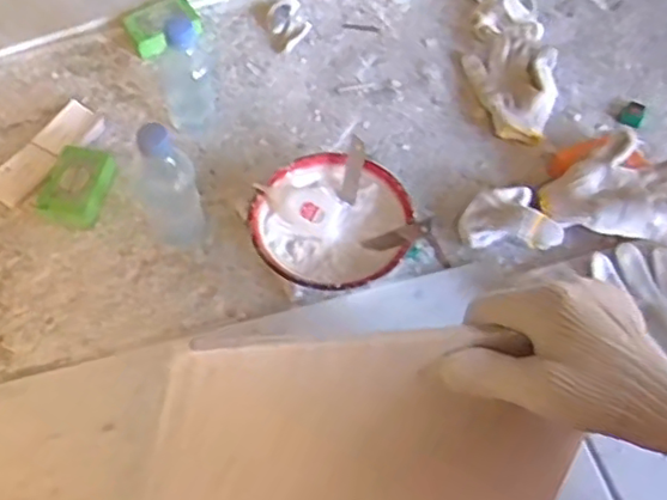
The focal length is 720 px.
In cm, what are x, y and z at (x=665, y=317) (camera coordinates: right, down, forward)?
(33.8, 6.9, 74.9)

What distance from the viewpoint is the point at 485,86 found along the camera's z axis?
3.143 ft

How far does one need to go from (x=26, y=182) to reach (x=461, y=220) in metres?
0.517

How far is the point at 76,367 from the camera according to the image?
0.716 meters

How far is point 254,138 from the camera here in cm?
90.9

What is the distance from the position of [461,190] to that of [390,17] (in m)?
0.324

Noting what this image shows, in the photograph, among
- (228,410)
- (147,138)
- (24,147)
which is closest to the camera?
(228,410)

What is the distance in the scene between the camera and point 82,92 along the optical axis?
3.088 ft

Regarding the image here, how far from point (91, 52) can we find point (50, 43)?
6.1 cm

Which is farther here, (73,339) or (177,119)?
(177,119)

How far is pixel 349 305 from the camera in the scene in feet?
2.541

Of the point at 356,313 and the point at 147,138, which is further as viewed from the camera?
the point at 356,313

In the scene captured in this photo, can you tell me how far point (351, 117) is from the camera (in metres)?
0.926

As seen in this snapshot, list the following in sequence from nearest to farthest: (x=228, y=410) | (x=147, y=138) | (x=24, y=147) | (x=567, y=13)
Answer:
(x=228, y=410), (x=147, y=138), (x=24, y=147), (x=567, y=13)

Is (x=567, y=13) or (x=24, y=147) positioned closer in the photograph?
(x=24, y=147)

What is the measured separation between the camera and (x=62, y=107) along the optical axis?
91.3 centimetres

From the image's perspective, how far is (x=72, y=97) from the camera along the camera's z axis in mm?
937

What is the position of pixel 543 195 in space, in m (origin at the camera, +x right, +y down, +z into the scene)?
(0.236, -0.061, 0.822)

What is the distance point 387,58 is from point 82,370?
0.577m

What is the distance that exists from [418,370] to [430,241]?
0.452 metres

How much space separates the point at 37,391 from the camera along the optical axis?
704 millimetres

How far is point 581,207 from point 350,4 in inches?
18.25

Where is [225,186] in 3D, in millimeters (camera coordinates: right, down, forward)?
(-129, -77, 854)
